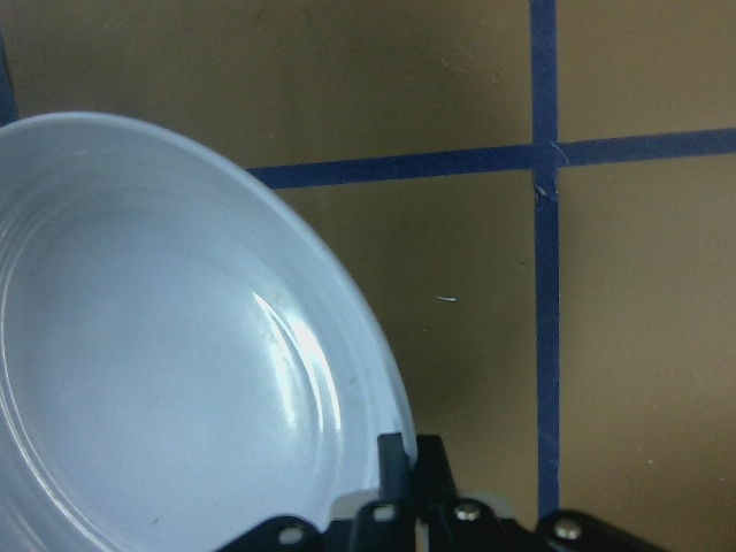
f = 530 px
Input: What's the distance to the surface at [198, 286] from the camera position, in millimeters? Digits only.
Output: 173
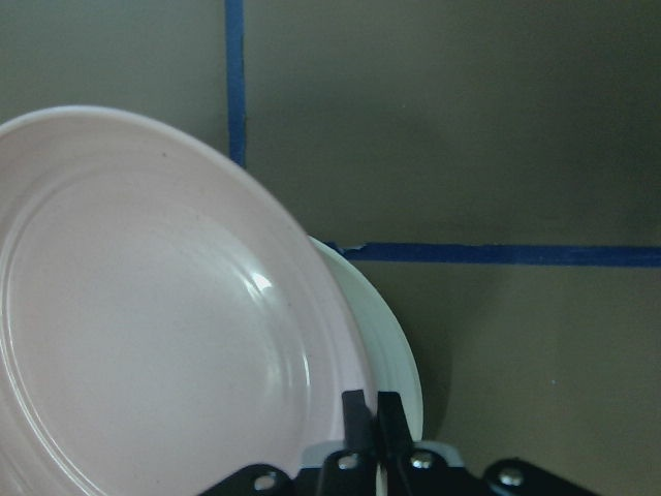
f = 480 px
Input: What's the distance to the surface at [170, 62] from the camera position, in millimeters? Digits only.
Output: 264
